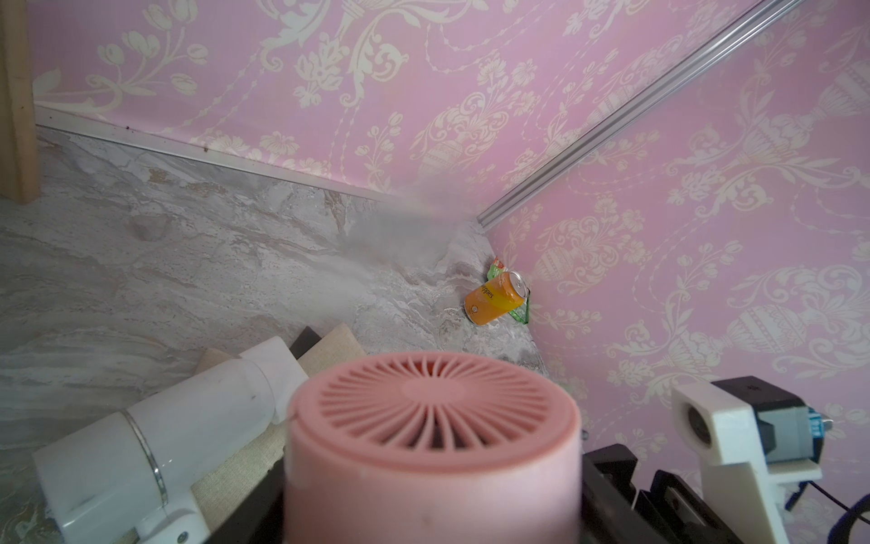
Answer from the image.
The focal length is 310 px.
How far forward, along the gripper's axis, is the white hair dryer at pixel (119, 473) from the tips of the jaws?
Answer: The white hair dryer at pixel (119, 473) is 4 cm ahead.
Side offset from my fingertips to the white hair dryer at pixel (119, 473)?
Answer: From here, 18 cm to the left.
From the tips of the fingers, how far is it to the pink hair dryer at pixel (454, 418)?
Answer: About 3 cm straight-line.
